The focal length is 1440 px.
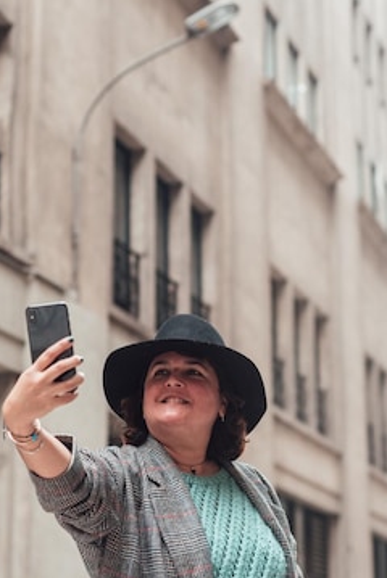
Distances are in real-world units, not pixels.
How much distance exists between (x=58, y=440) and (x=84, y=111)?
42.0ft

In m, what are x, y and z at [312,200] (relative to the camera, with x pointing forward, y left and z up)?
(26.20, -2.15, 1.61)

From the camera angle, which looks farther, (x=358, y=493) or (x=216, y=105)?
(x=358, y=493)

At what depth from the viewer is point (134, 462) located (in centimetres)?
345

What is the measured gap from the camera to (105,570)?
3.22m

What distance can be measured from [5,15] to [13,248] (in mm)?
2427

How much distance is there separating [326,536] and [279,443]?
3764mm

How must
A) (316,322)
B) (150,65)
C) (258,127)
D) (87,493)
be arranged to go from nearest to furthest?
1. (87,493)
2. (150,65)
3. (258,127)
4. (316,322)

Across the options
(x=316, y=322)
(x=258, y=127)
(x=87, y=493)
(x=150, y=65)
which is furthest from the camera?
(x=316, y=322)

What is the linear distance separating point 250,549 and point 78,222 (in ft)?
38.8

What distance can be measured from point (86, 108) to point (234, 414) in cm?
1223

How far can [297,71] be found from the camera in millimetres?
25991

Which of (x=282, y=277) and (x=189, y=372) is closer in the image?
(x=189, y=372)

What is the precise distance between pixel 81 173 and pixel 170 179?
3.65m

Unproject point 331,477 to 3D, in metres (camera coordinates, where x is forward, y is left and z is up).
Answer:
(25.25, -2.42, -3.32)

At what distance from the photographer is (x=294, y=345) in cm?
2472

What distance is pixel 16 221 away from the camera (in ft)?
46.7

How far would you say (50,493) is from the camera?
3031 mm

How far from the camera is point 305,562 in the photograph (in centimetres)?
2366

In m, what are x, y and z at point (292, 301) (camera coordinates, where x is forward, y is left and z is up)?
(24.37, -1.68, -0.22)

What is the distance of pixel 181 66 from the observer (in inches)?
763

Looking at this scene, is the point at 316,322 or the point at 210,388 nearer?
the point at 210,388

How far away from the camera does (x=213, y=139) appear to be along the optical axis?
2059cm
